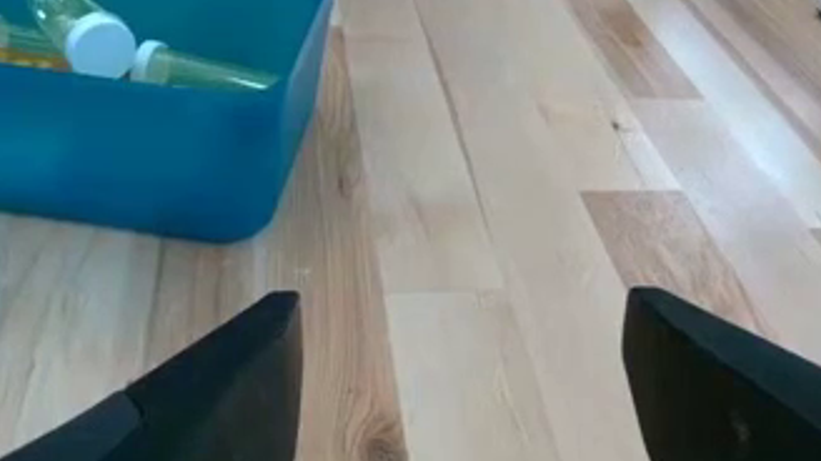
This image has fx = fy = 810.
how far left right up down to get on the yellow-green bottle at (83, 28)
Slide 13.0 cm to the left and 0.7 cm up.
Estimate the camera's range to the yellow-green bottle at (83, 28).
Around 30.6 cm.
